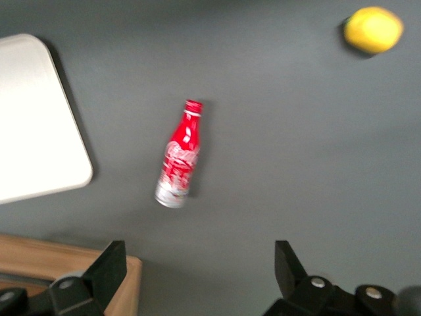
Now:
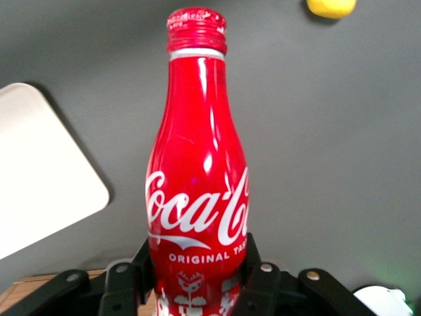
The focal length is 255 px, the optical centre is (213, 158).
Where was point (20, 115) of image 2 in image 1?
[22, 68]
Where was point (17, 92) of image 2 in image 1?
[25, 45]
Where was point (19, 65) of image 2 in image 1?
[34, 17]
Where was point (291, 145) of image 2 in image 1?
[292, 171]
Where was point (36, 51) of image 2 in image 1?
[55, 7]
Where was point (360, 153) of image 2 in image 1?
[361, 198]
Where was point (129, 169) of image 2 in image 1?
[120, 152]
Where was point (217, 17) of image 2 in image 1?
moved
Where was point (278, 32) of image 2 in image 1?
[308, 51]
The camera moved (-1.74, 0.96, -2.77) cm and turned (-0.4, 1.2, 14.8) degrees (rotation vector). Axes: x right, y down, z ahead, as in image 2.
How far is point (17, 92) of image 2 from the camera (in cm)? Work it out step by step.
Same point in image 1: (25, 45)
Lens distortion: small
Corrected for the turn = (25, 45) rotated by (0.4, -1.2, -14.8) degrees = (-7, 94)
Disparity in x = -7 - 17 = -24 px
Pixels from centre = -7 - 213 = -220 px
Depth = (focal length × move right - pixels from centre × move ahead) / disparity = (255 × (-1.74) - (-220) × (-2.77)) / (-24) = (-443.7 - 609.4) / (-24) = -1053.1 / (-24) = 43.9 cm
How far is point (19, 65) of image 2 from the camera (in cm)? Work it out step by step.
Same point in image 1: (34, 17)
Lens distortion: small
Corrected for the turn = (34, 17) rotated by (0.4, -1.2, -14.8) degrees = (-6, 65)
Disparity in x = -6 - 19 = -25 px
Pixels from centre = -6 - 213 = -219 px
Depth = (focal length × move right - pixels from centre × move ahead) / disparity = (255 × (-1.74) - (-219) × (-2.77)) / (-25) = (-443.7 - 606.63) / (-25) = -1050.33 / (-25) = 42.0 cm
